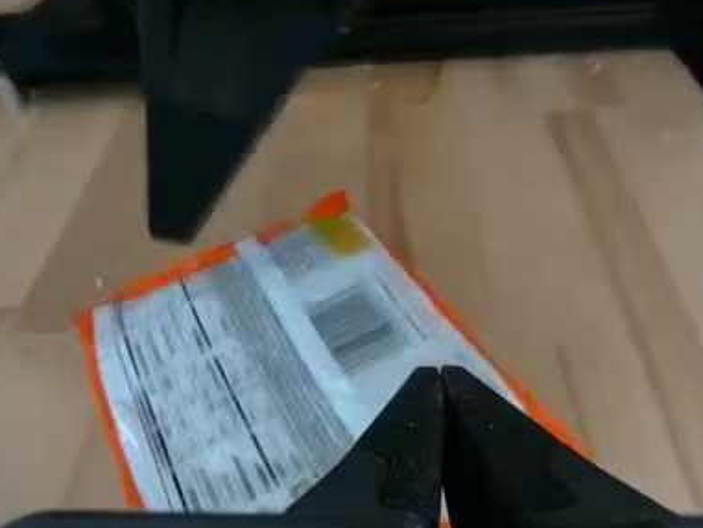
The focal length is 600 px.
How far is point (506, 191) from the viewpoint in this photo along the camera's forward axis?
273 millimetres

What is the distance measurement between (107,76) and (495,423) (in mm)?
365

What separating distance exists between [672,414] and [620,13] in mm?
277

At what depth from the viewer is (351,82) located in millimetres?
358

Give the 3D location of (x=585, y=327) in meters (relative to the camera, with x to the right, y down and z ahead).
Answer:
(0.086, 0.023, 0.214)

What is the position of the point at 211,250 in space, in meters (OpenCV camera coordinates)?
(-0.060, -0.006, 0.261)

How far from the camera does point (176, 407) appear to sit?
20.5 centimetres

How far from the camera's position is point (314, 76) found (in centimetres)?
36.7

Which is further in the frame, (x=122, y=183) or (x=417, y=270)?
(x=122, y=183)

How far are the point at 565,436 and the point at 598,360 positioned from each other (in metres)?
0.034

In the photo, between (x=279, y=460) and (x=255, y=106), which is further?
(x=279, y=460)

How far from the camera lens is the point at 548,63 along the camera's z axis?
354 mm

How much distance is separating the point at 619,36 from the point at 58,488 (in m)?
0.375

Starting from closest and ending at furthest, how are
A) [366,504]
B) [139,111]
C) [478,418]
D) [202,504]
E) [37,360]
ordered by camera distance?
1. [366,504]
2. [478,418]
3. [202,504]
4. [37,360]
5. [139,111]

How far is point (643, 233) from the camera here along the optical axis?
0.806 ft

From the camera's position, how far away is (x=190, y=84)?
5.66 inches

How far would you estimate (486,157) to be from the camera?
11.53 inches

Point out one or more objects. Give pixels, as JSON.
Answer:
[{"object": "orange packet", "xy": [283, 362]}]
